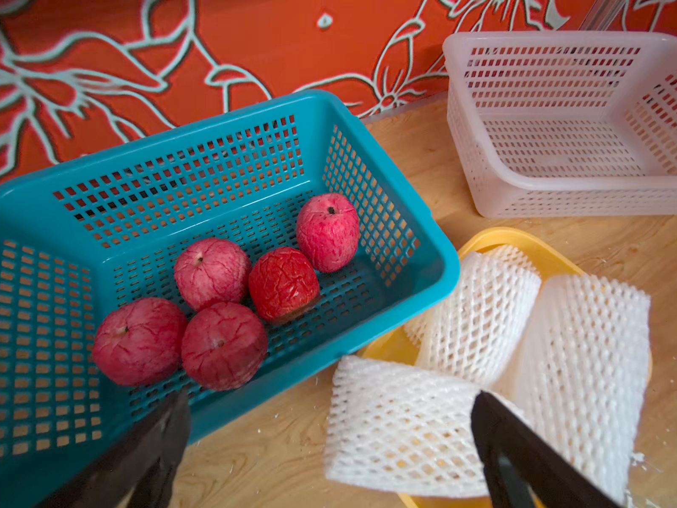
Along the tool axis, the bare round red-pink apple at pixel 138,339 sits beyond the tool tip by four inches.
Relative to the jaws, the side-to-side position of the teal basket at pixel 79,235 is ten inches to the left.
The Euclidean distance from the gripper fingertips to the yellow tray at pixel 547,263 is eleven inches.
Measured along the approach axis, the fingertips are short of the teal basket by eight inches.
